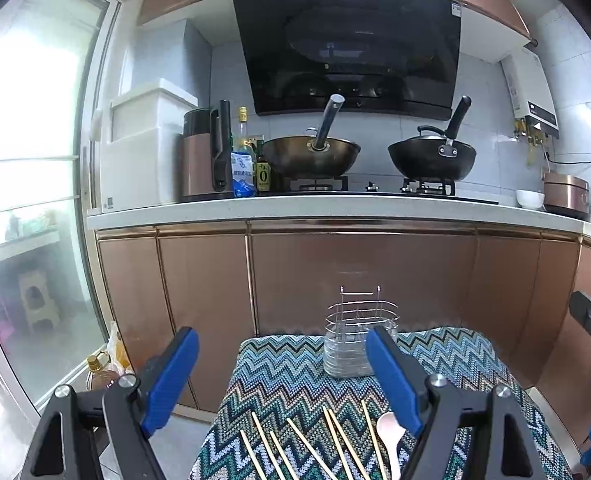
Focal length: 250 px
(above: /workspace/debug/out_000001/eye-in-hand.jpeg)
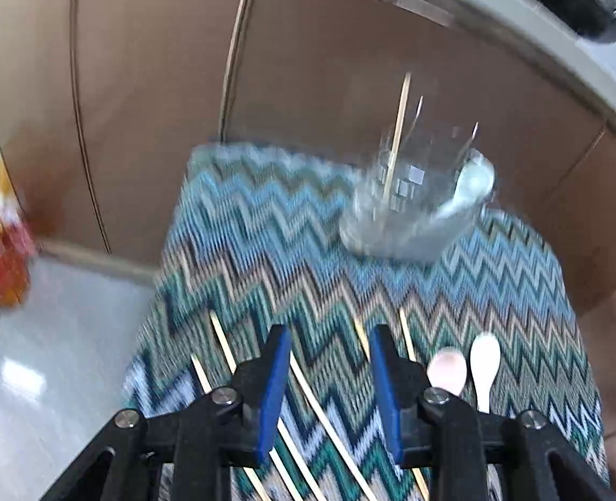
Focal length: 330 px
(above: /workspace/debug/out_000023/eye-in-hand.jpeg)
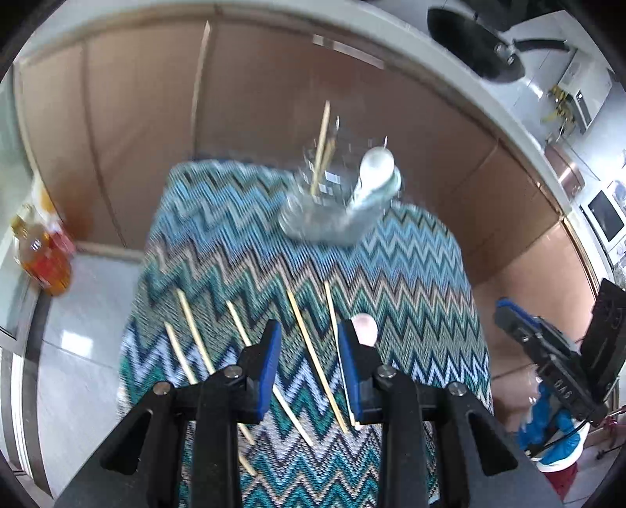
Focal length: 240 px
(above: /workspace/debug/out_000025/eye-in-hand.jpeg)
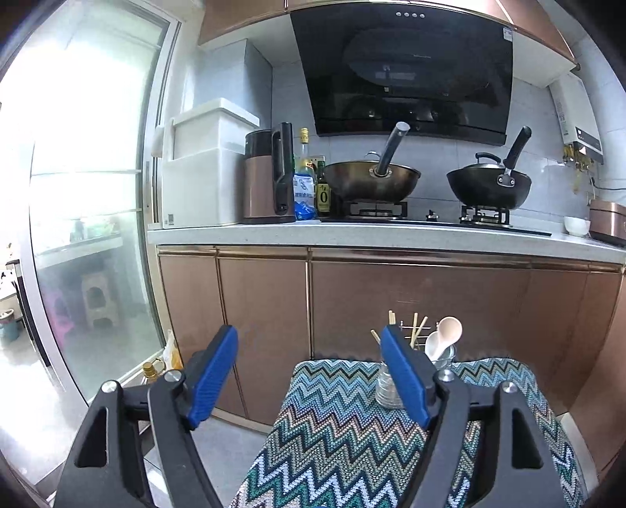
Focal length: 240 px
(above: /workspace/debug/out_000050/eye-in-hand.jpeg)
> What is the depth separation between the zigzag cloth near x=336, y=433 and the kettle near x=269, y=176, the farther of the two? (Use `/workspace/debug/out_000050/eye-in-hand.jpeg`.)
approximately 23.0 cm
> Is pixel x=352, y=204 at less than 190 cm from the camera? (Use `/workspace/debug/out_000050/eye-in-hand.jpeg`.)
yes
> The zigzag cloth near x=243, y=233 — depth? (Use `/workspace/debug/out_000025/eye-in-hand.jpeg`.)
approximately 33.0 cm
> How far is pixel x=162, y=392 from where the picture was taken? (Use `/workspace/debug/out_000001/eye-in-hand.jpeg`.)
approximately 6.8 cm
